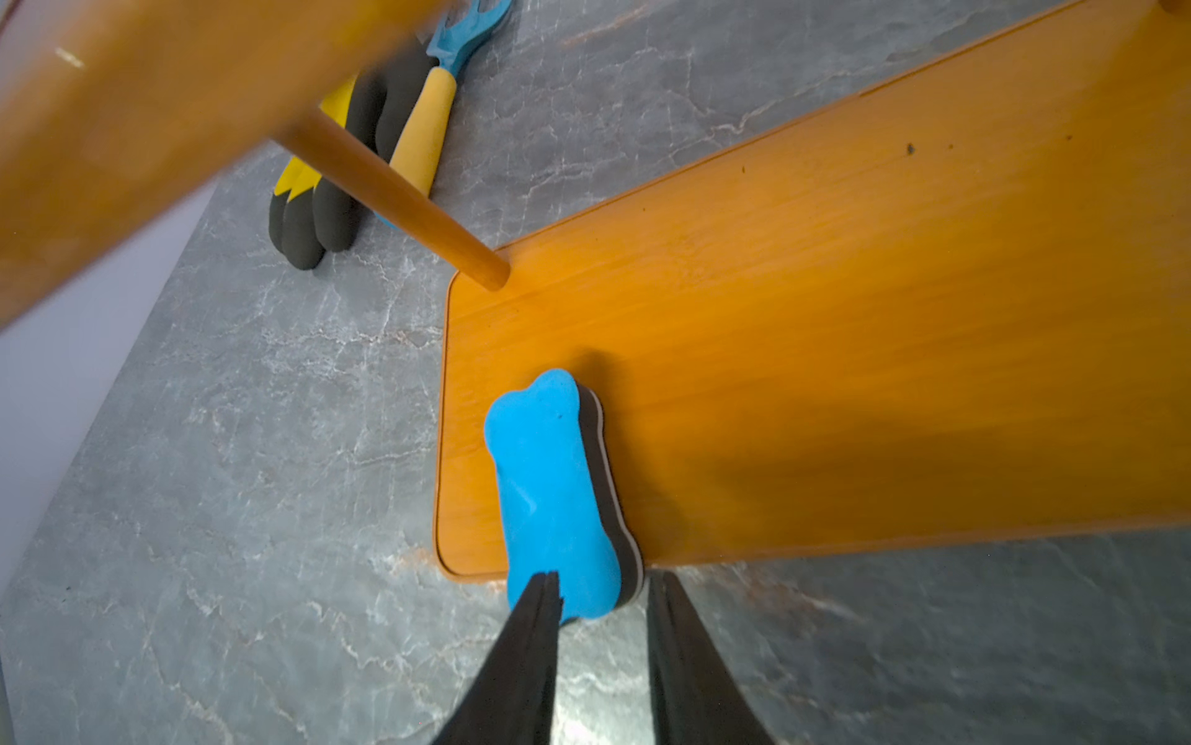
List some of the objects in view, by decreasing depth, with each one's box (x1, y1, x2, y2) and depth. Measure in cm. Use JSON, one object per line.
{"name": "black and yellow glove", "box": [269, 43, 435, 269], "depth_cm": 27.0}
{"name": "blue garden fork", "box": [390, 0, 512, 196], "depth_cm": 24.5}
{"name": "orange wooden shelf rack", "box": [434, 0, 1191, 580], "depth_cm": 12.0}

